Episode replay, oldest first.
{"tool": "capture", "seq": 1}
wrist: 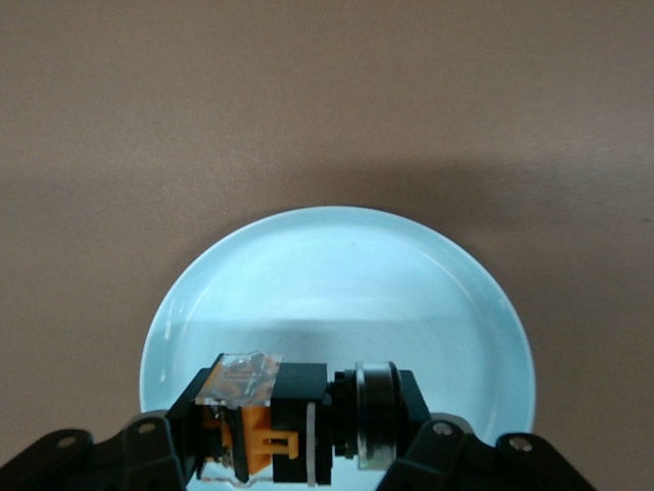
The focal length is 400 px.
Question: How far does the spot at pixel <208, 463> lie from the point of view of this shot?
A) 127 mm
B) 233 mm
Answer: A) 127 mm

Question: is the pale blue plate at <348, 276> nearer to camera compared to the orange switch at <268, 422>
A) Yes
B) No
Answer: B) No

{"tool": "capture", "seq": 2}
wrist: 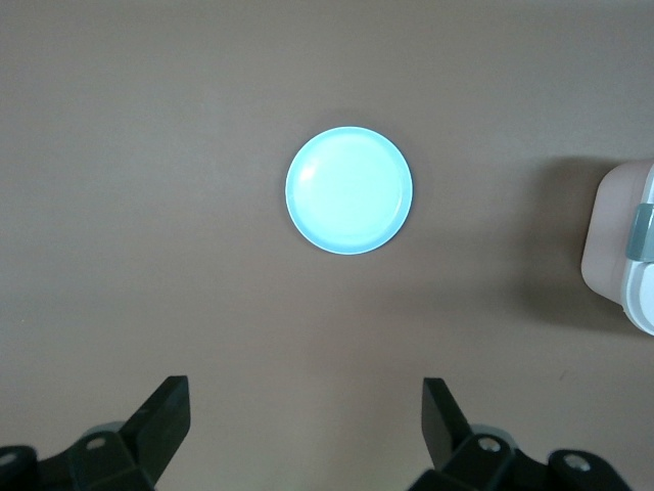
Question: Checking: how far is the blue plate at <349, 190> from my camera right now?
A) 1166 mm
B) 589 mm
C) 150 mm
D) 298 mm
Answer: B) 589 mm

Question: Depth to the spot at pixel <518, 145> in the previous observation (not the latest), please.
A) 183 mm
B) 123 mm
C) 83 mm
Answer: A) 183 mm

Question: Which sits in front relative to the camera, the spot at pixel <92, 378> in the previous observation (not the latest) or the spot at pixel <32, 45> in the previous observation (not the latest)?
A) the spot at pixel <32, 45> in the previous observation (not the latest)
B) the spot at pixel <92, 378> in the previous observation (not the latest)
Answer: A) the spot at pixel <32, 45> in the previous observation (not the latest)

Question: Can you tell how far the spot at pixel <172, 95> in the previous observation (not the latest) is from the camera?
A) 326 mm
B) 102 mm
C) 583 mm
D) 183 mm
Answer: D) 183 mm

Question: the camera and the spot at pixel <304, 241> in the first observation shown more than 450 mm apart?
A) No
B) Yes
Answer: A) No

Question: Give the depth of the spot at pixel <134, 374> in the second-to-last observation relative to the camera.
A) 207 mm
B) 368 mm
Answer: A) 207 mm

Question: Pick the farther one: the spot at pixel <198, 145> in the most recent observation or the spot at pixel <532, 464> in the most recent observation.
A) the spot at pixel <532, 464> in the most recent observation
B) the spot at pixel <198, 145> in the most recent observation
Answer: B) the spot at pixel <198, 145> in the most recent observation

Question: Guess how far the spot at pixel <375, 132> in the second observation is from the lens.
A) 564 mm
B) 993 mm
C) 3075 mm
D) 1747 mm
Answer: A) 564 mm

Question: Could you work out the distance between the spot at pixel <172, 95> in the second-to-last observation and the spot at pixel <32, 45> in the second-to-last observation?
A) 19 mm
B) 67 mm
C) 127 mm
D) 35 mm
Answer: B) 67 mm

